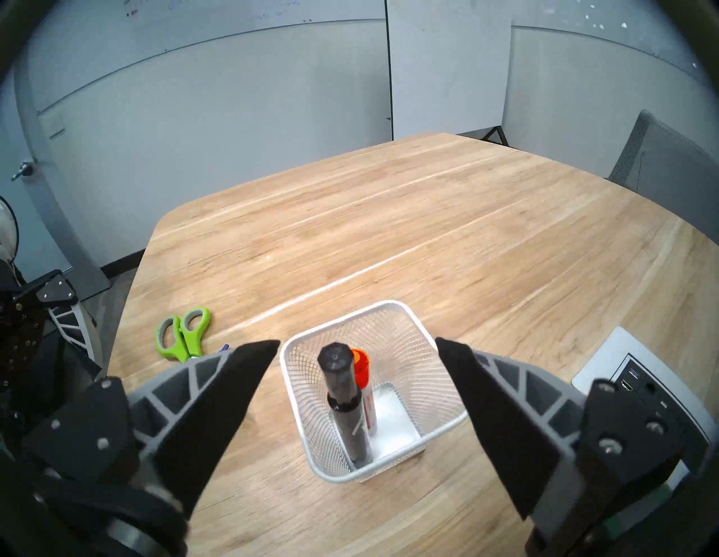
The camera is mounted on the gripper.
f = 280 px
Q: Compute the depth of the spot at pixel column 410, row 529 in camera coordinates.
A: 17.4 cm
Q: If you measured from the camera, would the black marker near column 344, row 404 or the pen holder near column 393, row 323 be closer?
A: the black marker
Q: How far does the camera sit from the wooden bench near column 428, row 218?
A: 48.9 cm
Q: How much depth separates the scissors near column 182, row 333 from the spot at pixel column 247, row 48?
A: 108.1 cm
Q: Which is closer: the spot at pixel column 380, row 496, the spot at pixel column 559, row 86?
A: the spot at pixel column 380, row 496
